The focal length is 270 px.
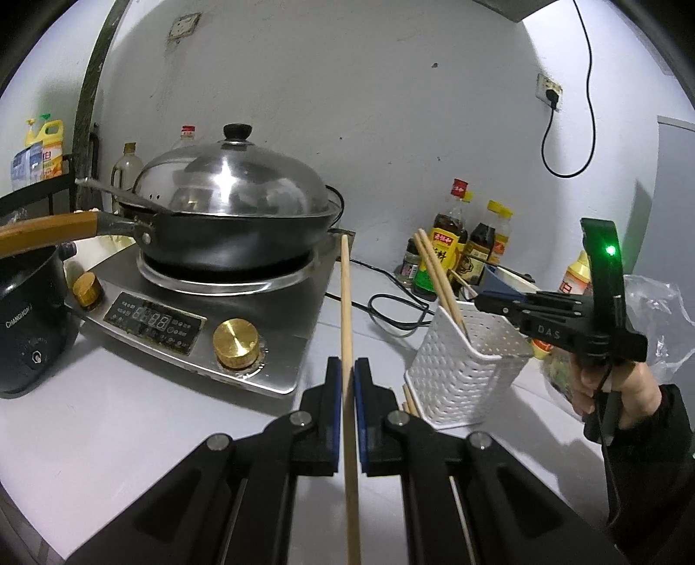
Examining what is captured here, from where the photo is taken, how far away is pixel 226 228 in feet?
0.727

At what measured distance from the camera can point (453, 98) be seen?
45.1 cm

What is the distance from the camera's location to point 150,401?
210 mm

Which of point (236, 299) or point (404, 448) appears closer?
point (404, 448)

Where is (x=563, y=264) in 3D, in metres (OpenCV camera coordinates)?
(0.682, -0.099, 0.618)

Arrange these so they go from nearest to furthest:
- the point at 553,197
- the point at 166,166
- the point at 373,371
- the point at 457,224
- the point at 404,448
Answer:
the point at 404,448 < the point at 166,166 < the point at 373,371 < the point at 457,224 < the point at 553,197

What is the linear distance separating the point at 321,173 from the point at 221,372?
1.644 feet

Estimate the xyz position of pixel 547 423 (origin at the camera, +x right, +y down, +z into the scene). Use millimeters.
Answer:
(308, 193, 280)

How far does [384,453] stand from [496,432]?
0.980ft

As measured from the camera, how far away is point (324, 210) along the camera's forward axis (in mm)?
338

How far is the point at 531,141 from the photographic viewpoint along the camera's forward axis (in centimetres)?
47.1

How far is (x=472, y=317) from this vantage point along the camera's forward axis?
31.1 cm

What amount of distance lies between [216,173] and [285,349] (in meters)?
0.193

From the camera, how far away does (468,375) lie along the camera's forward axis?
22.5cm

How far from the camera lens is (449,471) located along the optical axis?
0.205 feet

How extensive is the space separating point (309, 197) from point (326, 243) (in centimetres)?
18.6

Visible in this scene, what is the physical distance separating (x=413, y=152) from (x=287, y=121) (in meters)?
0.296

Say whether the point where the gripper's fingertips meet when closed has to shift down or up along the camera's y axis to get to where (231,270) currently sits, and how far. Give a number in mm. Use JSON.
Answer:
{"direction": "up", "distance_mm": 63}

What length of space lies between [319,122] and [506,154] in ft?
1.507

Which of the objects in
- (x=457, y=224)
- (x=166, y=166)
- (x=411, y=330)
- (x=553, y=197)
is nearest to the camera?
(x=166, y=166)

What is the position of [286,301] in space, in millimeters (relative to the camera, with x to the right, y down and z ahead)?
(-64, 6, 289)

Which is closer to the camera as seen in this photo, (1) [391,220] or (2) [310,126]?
(2) [310,126]

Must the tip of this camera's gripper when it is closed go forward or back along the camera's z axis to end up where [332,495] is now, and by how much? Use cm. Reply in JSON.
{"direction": "forward", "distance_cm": 5.2}

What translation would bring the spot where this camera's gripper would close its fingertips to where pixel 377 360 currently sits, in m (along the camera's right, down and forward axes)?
(0.046, 0.053, 0.228)

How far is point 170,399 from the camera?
22.3 cm

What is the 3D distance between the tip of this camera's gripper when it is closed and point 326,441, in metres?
0.059

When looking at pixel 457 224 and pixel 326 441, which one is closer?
pixel 326 441
